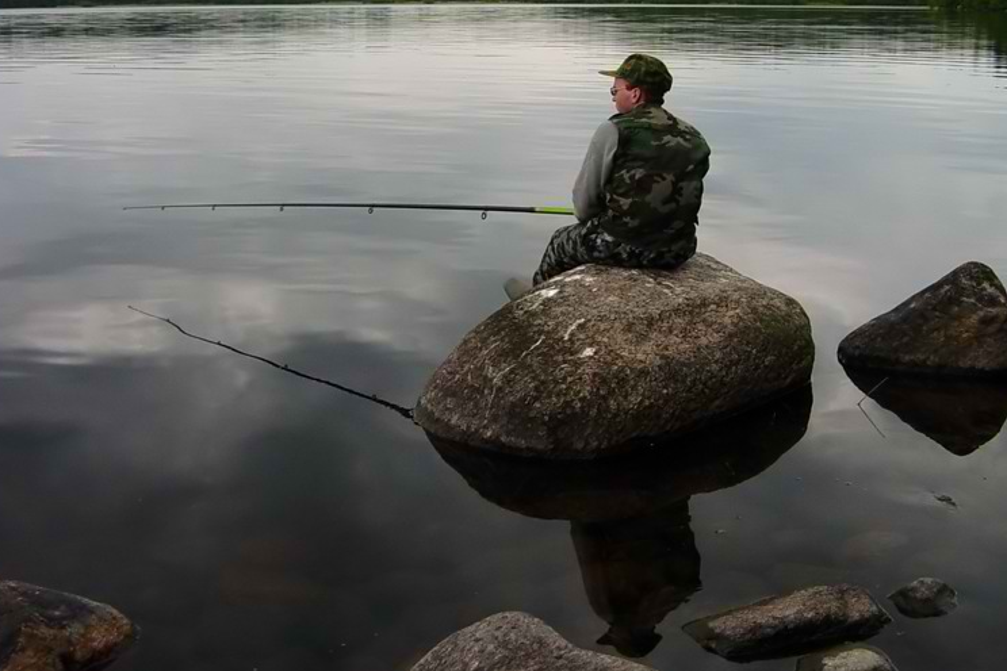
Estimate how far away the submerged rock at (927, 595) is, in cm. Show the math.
Opposite edges: (890, 600), (957, 593)
Actual size ~ 36.1 cm
Size in pixels = sqrt((957 - 890)**2 + (600 - 593)**2) = 67 px
Focal length ~ 1120 px
Depth = focal length * actual size / size in pixels = 1120 * 36.1 / 67 = 603.5 cm
